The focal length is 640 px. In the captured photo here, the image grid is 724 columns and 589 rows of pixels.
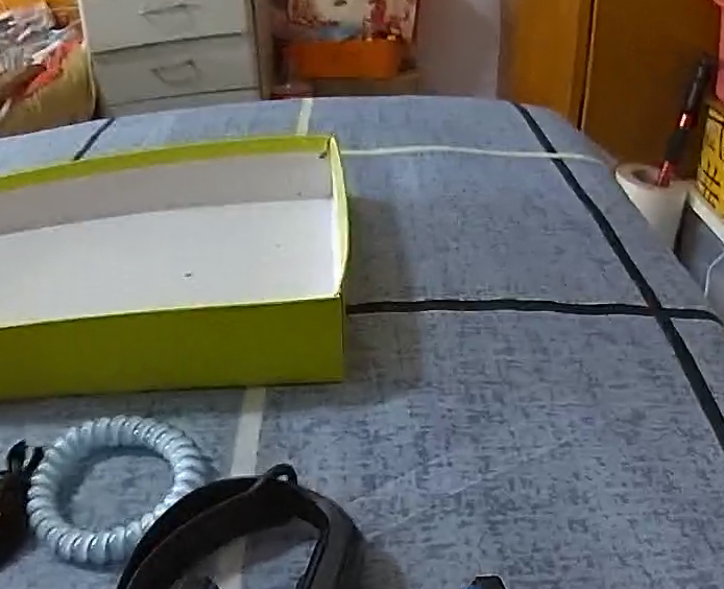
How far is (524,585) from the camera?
14.3 cm

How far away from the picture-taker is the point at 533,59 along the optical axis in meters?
1.31

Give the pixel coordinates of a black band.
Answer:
[311, 569]

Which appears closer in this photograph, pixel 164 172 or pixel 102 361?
pixel 102 361

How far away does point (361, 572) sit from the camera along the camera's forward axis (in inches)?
5.80

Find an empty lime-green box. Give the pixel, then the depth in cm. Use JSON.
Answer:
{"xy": [48, 348], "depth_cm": 19.1}

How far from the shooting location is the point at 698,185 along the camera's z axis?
1030 millimetres

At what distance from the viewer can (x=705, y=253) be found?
982 mm

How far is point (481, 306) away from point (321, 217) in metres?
0.10

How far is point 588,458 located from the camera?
0.18 meters

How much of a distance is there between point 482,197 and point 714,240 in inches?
32.13

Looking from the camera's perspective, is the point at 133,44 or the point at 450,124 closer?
the point at 450,124

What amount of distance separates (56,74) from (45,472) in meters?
1.36

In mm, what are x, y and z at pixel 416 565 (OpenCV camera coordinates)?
(14, 66, 149)

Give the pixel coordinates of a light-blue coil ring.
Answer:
(116, 505)

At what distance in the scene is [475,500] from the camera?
0.543 ft

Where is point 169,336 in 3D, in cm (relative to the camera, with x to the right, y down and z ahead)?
(-5.9, 1.2, 19.2)

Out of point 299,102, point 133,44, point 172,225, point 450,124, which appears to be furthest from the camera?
point 133,44

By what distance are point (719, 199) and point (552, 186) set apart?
80.0 centimetres

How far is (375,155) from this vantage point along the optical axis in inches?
14.84
